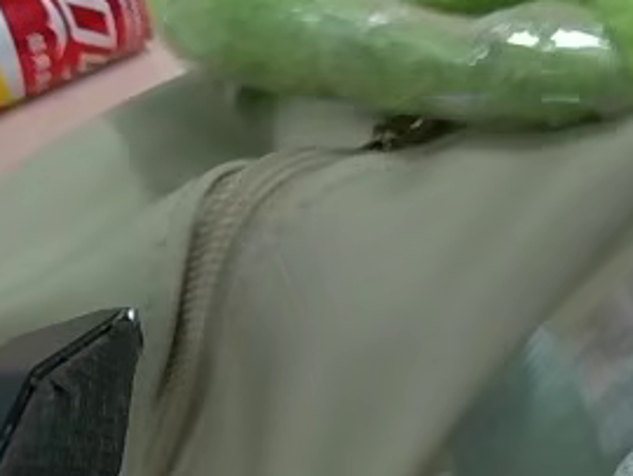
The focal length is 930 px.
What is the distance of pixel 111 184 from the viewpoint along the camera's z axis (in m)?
0.146

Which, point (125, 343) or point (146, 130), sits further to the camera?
point (146, 130)

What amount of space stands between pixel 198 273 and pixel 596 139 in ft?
0.180

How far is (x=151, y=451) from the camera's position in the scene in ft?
0.404

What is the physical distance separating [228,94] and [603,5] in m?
0.060

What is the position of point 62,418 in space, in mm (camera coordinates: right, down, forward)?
(-22, 16, 81)

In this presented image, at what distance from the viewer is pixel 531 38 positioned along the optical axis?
12.0 cm

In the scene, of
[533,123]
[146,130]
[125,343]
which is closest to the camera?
[125,343]

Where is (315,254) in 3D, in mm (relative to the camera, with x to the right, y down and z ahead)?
(0, 2, 116)

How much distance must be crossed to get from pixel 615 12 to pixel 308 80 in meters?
0.042

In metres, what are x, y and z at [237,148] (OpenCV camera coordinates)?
(-0.012, -0.014, 0.151)

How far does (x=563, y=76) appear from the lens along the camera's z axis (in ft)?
0.391

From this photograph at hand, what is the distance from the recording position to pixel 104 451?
0.300 feet

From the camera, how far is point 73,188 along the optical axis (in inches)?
5.80

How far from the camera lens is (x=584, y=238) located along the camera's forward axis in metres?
0.115

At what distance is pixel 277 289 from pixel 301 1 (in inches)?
1.57

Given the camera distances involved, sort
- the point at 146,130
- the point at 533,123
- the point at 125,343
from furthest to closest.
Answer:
the point at 146,130
the point at 533,123
the point at 125,343

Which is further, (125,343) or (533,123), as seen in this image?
(533,123)

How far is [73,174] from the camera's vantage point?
0.151 metres

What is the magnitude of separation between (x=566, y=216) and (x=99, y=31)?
0.339m

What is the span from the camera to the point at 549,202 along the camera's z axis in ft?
0.378

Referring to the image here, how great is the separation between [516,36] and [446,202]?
0.024 metres

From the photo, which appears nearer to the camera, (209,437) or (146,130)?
(209,437)
